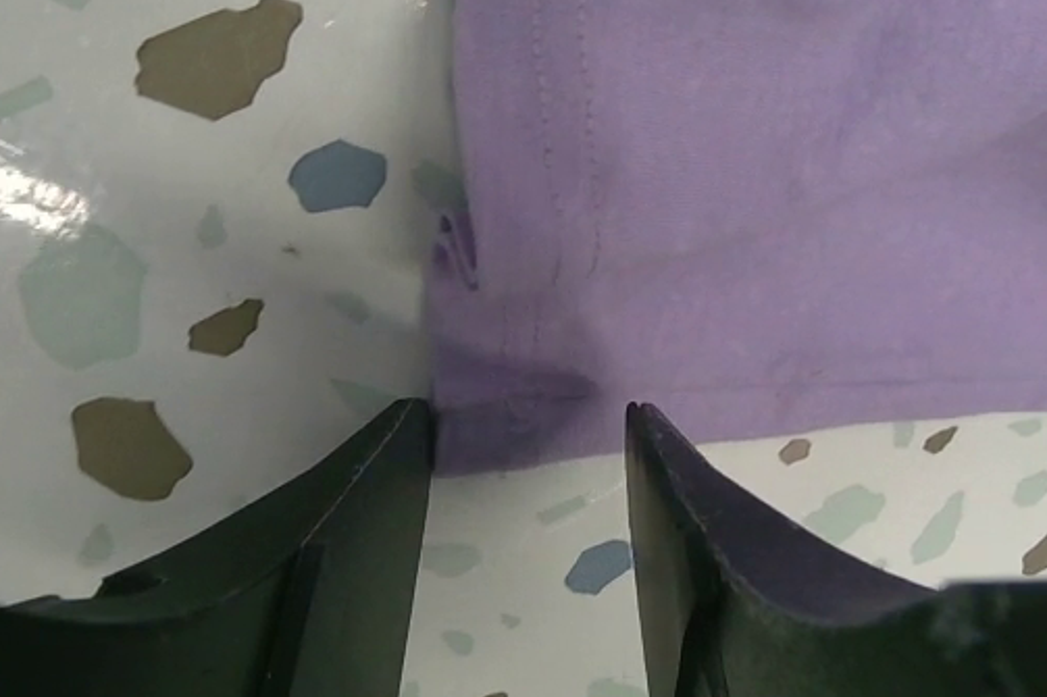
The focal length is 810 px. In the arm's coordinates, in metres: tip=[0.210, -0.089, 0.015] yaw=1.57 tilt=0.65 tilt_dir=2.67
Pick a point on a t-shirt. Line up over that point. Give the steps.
T-shirt: at (827, 92)
Where the gripper would land: (512, 402)
Gap right in the picture ≈ 0.062 m
Gap up in the picture ≈ 0.058 m
Picture right, in the arm's axes = (cos(yaw), sin(yaw)) = (cos(1.57), sin(1.57)) = (0.001, 1.000)
Picture up, in the arm's axes = (-sin(yaw), cos(yaw)) = (-1.000, 0.001)
Move = gap right · picture right + gap up · picture up = 0.062 · (0.001, 1.000) + 0.058 · (-1.000, 0.001) = (-0.058, 0.062) m
Goal = tip + move = (0.210, -0.089) + (-0.058, 0.062) = (0.152, -0.027) m
Distance to move = √((-0.058)² + 0.062²) = 0.085 m
Lined up before moving (within 0.02 m)? 0.085 ≥ 0.02, so no
